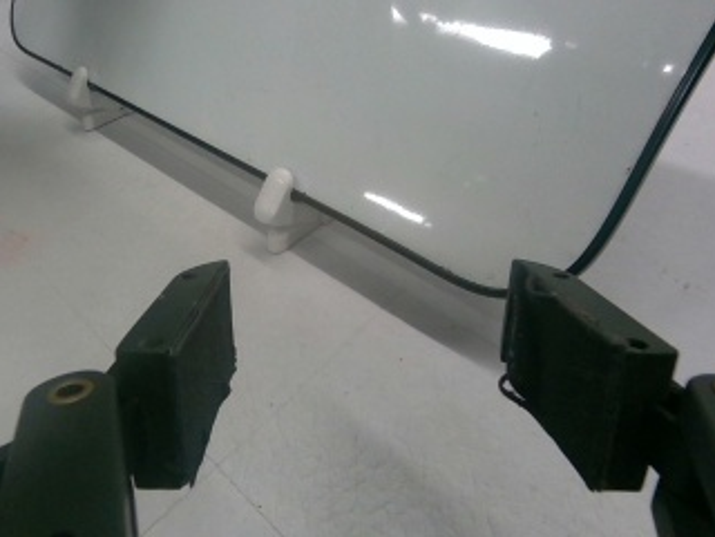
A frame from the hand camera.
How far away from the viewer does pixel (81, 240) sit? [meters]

0.215 m

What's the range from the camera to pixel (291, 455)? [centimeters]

14.6 cm

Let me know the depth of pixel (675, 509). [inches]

2.6 in

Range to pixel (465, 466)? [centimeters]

14.4 cm

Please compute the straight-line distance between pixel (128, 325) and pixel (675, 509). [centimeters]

17.3 cm

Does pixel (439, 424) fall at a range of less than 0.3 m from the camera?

Yes

